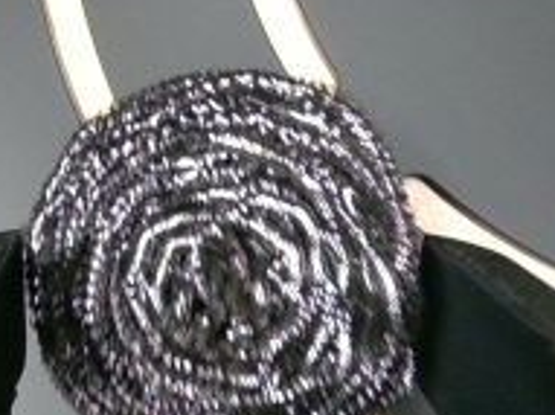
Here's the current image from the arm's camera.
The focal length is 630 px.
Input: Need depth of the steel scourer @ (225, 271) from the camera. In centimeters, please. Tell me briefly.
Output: Depth: 7.3 centimeters.
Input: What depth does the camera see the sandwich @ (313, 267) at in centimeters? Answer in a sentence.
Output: I can't answer that: there isn't a sandwich in the photo.
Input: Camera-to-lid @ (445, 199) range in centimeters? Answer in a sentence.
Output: I can't tell, because I don't see any lid.
